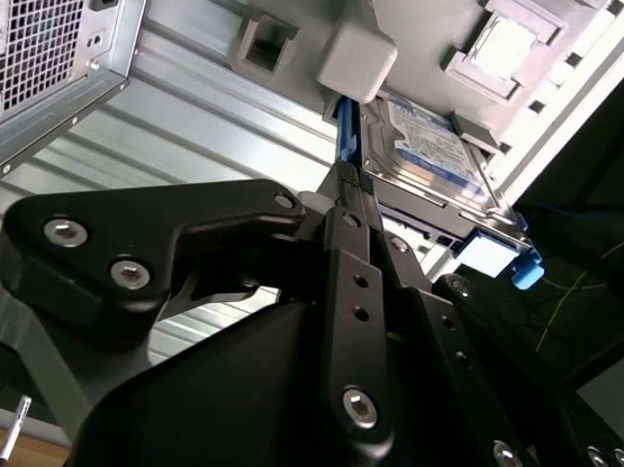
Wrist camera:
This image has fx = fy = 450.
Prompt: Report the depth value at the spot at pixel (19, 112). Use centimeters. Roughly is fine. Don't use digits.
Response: twenty-four centimetres

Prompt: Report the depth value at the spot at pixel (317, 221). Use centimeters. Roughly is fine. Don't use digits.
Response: thirteen centimetres

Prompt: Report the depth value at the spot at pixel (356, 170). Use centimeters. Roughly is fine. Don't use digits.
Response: seventeen centimetres

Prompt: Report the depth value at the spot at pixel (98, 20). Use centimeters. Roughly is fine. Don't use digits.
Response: twenty-nine centimetres

